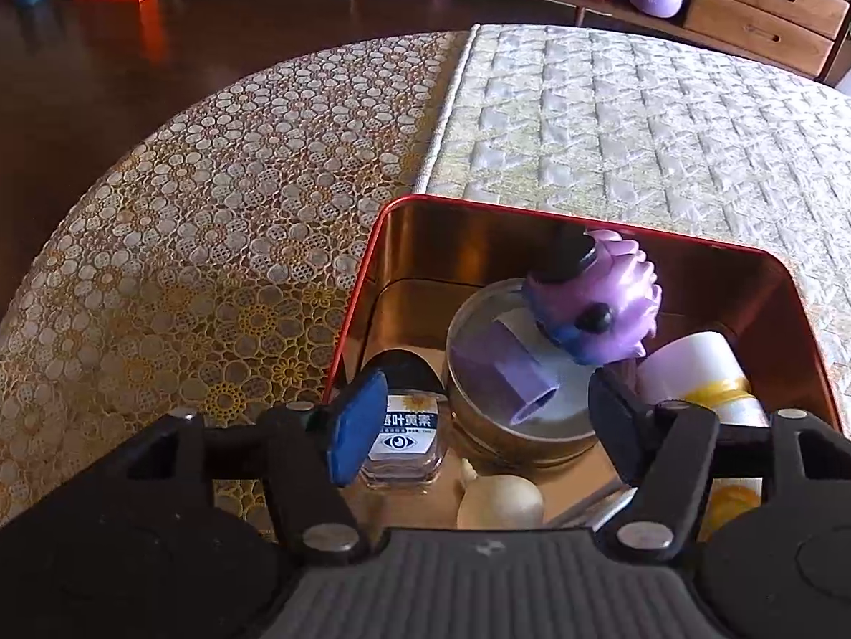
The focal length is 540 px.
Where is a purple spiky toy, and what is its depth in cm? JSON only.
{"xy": [595, 292], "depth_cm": 17.3}
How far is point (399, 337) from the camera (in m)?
0.235
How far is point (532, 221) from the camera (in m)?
0.212
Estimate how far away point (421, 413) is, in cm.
18.5
